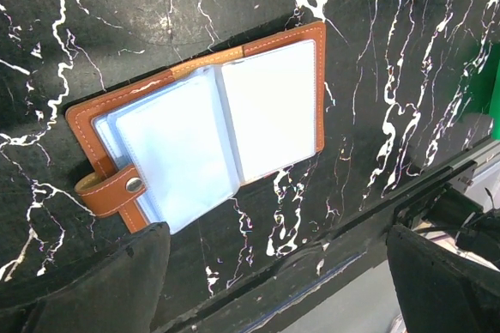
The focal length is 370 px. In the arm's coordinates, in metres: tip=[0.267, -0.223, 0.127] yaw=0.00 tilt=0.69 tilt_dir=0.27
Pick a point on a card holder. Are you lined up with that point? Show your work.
Card holder: at (183, 135)
Spot straight below the gripper: (172, 129)
Gap right in the picture: about 0.006 m
Gap up in the picture: about -0.006 m
Picture right, in the arm's axes = (cos(yaw), sin(yaw)) = (cos(0.00), sin(0.00)) = (1.000, 0.000)
Picture up, in the arm's axes = (-sin(yaw), cos(yaw)) = (0.000, 1.000)
Move = gap right * picture right + gap up * picture up = 0.006 * (1.000, 0.000) + (-0.006) * (0.000, 1.000) = (0.006, -0.006) m
Goal = tip + move = (0.267, -0.223) + (0.006, -0.006) = (0.273, -0.229) m
Distance to move = sqrt(0.006^2 + (-0.006)^2) = 0.008 m
Lined up (within 0.02 m)? 0.008 < 0.02, so yes
